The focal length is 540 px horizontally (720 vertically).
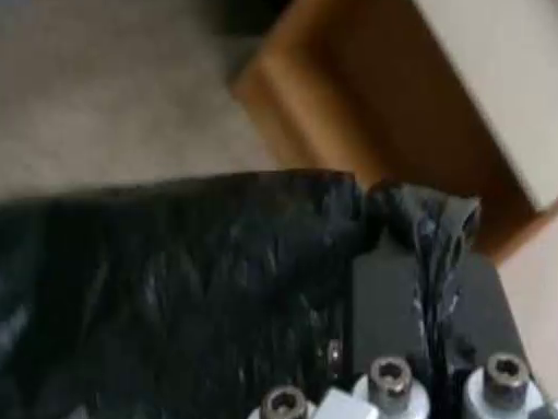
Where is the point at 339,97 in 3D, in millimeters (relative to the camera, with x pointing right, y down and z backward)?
(108, -146, -939)

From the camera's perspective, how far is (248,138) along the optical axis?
797 millimetres

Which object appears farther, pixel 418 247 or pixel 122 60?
pixel 122 60

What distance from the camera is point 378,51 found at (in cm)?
102.5

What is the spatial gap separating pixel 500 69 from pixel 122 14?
483mm

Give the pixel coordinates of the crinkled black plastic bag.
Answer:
(114,309)

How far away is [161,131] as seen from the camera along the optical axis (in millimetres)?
666

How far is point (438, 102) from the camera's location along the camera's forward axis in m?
1.002

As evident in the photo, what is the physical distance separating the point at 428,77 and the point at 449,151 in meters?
0.115

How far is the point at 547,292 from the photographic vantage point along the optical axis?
1.009m

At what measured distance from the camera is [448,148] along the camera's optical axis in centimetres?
101.3

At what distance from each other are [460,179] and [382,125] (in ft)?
0.567

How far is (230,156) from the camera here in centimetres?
74.4

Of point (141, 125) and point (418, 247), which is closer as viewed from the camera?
point (418, 247)

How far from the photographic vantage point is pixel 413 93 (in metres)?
1.016

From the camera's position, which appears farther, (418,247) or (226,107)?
(226,107)

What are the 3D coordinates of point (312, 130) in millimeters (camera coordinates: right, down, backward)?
(53, -87, -801)

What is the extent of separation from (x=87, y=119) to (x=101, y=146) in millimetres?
26
